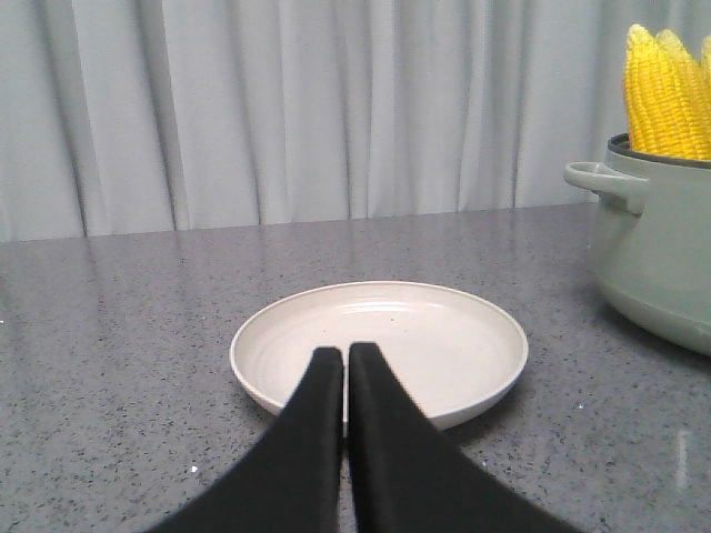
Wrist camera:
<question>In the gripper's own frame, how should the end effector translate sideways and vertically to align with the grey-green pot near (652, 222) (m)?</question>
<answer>right 0.208 meters; down 0.050 meters</answer>
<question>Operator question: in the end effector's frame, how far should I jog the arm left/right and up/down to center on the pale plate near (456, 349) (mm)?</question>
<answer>right 84 millimeters; down 144 millimeters</answer>
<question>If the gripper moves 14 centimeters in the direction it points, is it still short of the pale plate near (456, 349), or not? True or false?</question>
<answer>true</answer>
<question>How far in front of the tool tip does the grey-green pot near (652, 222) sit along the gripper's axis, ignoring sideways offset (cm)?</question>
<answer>24.1 centimeters</answer>
